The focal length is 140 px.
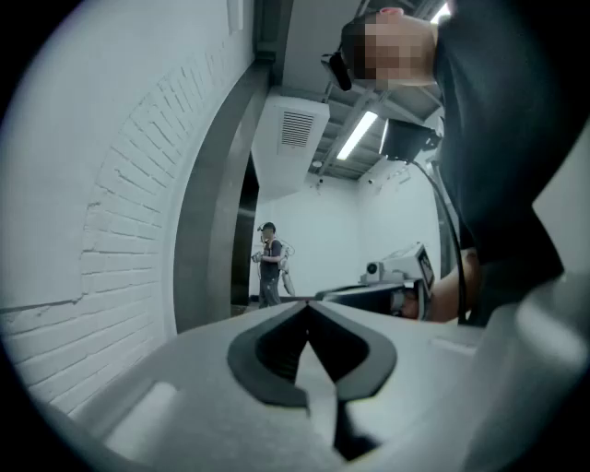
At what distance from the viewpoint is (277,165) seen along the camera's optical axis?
239.6cm

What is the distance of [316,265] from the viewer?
329.8 cm

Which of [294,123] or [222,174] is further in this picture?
[294,123]

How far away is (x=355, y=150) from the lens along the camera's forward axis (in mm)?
2712

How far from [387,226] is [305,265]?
2016 millimetres

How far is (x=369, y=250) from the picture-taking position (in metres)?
3.105

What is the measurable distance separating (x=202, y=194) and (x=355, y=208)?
12.464 ft

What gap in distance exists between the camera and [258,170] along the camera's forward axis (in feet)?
8.387

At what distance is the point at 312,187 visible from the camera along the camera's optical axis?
3610mm

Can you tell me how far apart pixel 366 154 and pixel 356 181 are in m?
1.141

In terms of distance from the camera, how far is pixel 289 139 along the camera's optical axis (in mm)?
1763

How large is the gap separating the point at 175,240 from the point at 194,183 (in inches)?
12.31

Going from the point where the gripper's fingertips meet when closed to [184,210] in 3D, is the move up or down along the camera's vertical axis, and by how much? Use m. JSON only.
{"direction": "up", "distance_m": 0.178}

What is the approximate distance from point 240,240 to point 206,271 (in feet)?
7.859

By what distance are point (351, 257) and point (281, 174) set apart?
2623mm

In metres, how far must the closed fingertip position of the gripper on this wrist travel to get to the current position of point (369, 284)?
0.126

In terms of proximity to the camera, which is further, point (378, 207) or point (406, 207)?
point (378, 207)

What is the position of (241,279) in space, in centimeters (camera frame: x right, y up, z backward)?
(-114.4, -93.8, -270.6)

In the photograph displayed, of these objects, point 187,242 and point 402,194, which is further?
point 402,194

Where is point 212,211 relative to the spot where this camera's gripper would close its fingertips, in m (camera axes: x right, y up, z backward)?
(-0.429, 0.169, -0.516)

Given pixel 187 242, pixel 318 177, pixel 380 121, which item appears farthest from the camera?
pixel 318 177

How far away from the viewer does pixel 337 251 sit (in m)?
3.436

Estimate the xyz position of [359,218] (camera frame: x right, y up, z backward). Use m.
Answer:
(1.702, 0.460, -3.633)

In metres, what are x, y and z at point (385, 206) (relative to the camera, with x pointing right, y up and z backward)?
(1.909, 0.600, -2.683)

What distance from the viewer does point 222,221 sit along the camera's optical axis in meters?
0.742

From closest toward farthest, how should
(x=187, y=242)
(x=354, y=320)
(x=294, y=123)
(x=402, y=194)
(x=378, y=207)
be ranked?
(x=354, y=320)
(x=187, y=242)
(x=294, y=123)
(x=402, y=194)
(x=378, y=207)

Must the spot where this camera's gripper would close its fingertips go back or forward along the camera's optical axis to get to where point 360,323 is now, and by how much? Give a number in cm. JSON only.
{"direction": "back", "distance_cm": 4.3}
